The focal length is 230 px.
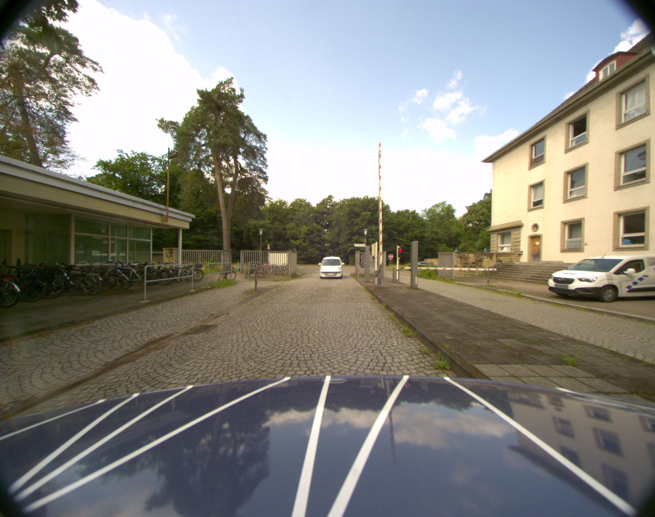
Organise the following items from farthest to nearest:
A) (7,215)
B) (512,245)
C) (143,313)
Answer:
(512,245), (7,215), (143,313)

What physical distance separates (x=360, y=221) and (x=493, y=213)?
35.6 meters

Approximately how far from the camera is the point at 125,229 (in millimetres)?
11365

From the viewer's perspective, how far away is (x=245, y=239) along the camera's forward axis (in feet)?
179

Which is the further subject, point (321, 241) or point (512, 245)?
point (321, 241)

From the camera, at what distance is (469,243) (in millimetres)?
54609

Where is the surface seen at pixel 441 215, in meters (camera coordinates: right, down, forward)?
(37.65, -15.34, 77.10)

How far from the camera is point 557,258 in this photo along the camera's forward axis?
16732 mm

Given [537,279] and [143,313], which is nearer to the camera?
[143,313]

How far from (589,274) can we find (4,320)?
724 inches

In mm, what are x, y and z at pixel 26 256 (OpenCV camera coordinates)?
(-11964, -185, 9101)

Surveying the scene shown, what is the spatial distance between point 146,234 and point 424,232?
66.3 m

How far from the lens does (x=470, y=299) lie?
9.73 m

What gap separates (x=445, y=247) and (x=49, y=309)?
80.2 m

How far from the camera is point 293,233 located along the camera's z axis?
60017 millimetres

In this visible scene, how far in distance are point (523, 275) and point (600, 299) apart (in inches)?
327

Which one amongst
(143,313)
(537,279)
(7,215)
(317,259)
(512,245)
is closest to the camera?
(143,313)

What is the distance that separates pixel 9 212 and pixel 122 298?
4.90m

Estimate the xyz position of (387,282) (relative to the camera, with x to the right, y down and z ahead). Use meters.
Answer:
(3.66, 1.36, 14.40)

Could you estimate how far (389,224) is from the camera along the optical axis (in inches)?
2481

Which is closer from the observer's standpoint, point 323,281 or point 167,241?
point 323,281

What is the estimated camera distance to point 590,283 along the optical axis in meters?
8.89

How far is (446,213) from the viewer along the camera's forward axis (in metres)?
77.2
